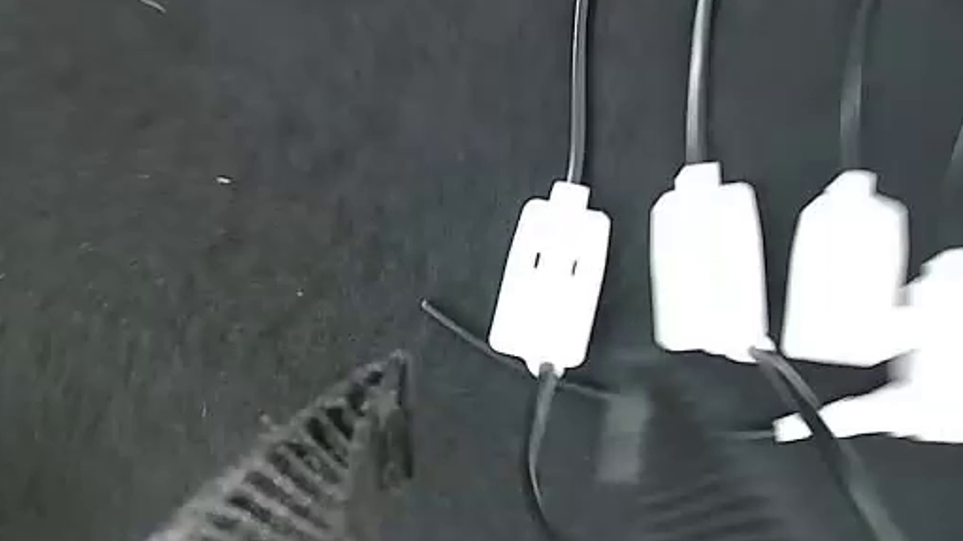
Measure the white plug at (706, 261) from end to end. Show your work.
True size ≈ 6.0 cm
Opposite edges: (701, 165), (712, 353)
Apparent size = sqrt((712 - 701)^2 + (353 - 165)^2) = 188 px
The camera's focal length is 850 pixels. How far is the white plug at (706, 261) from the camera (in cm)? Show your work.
Depth = focal length * true size / apparent size = 850 * 6.0 / 188 = 27.1 cm
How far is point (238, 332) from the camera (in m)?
0.28
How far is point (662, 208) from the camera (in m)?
0.28
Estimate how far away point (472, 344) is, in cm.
27.9
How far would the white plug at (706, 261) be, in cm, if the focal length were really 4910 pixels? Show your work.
Depth = focal length * true size / apparent size = 4910 * 6.0 / 188 = 156.7 cm
